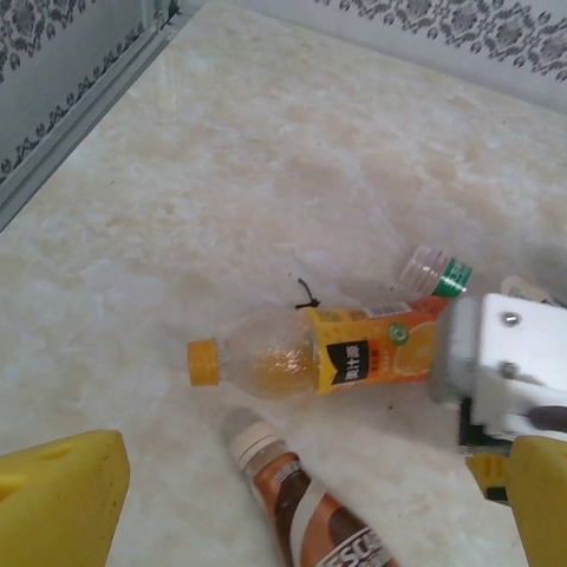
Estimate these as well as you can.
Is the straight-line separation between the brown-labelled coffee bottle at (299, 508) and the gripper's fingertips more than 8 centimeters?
Yes
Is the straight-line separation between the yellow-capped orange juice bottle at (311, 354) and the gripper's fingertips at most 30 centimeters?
Yes
